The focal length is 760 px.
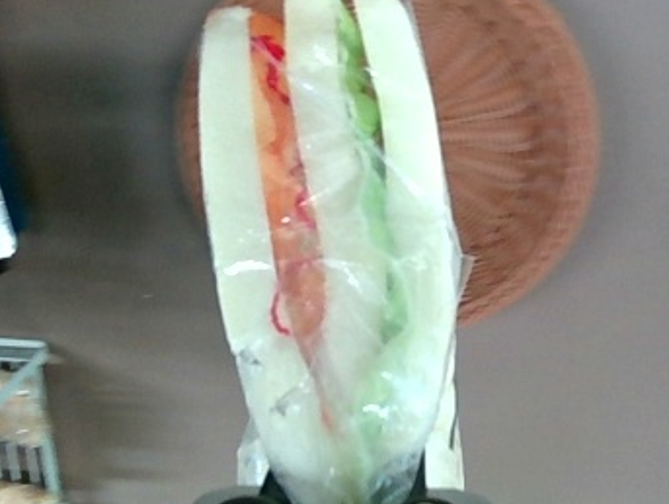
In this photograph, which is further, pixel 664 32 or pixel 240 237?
pixel 664 32

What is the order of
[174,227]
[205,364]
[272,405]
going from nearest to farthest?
[272,405], [174,227], [205,364]

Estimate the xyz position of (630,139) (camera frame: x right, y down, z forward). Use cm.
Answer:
(22.3, -8.4, 54.5)

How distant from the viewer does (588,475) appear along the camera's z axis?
26.32 inches

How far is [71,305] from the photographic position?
2.287 ft

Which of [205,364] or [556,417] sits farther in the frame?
[205,364]

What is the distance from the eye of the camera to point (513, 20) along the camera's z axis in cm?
48.8

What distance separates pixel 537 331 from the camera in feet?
2.041

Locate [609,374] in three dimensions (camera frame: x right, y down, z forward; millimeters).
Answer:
(233, 103, 625)

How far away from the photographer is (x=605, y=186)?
1.846ft

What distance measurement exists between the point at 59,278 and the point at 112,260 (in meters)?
0.054

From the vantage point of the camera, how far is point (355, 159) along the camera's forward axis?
0.437 ft

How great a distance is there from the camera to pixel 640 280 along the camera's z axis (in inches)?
23.13

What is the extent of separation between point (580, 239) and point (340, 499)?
0.500 metres

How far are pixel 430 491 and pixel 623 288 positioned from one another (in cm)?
51.0

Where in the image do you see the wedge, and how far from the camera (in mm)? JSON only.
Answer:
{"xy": [332, 254], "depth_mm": 130}

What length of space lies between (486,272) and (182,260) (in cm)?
25.9

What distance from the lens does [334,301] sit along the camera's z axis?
12.9 centimetres
